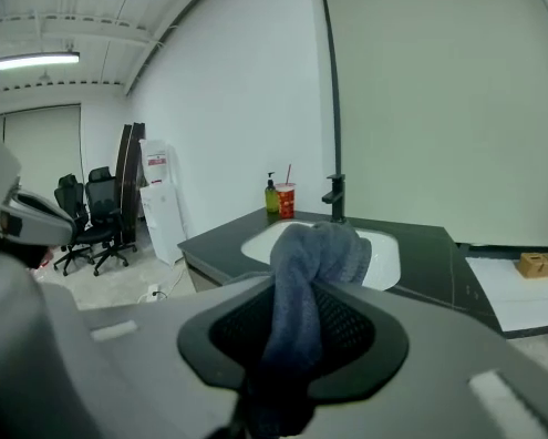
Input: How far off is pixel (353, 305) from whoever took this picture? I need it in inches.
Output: Approx. 2.8 inches.
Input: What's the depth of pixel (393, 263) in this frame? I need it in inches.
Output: Approx. 13.3 inches.
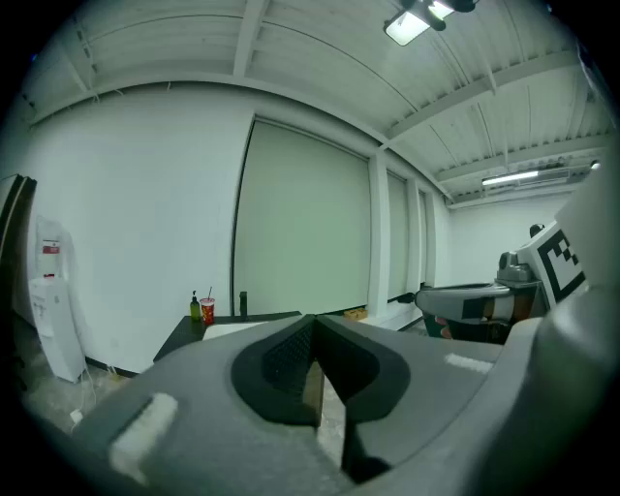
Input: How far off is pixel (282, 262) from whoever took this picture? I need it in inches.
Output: Approx. 49.9 inches.
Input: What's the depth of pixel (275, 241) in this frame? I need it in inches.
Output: Approx. 48.9 inches.
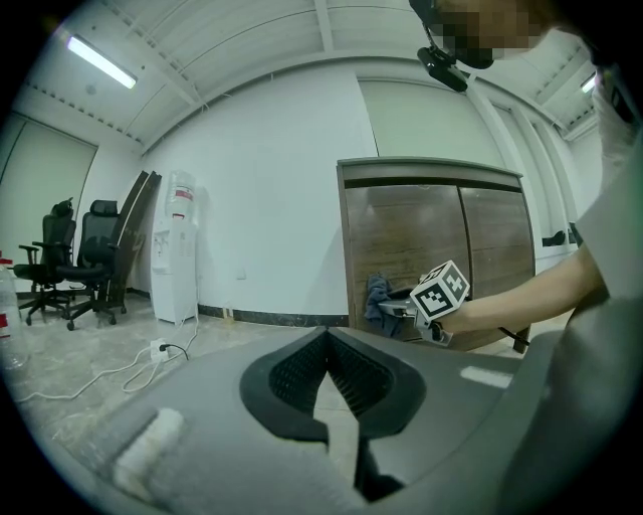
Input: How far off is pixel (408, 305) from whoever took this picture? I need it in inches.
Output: Approx. 10.9 inches.
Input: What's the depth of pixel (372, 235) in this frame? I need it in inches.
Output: Approx. 15.3 inches.
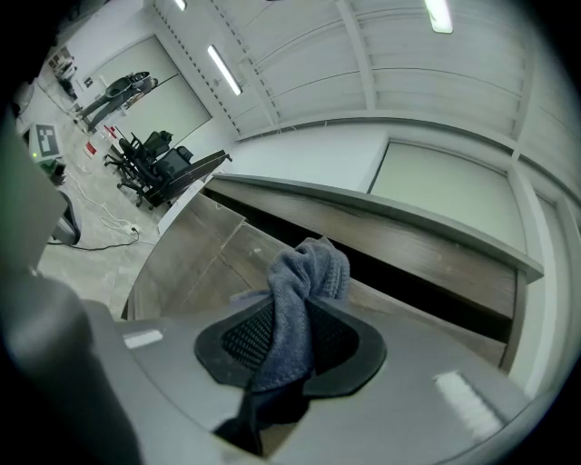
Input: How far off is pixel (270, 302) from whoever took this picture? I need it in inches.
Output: Approx. 3.5 inches.
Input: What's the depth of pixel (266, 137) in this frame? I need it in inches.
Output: Approx. 96.7 inches.
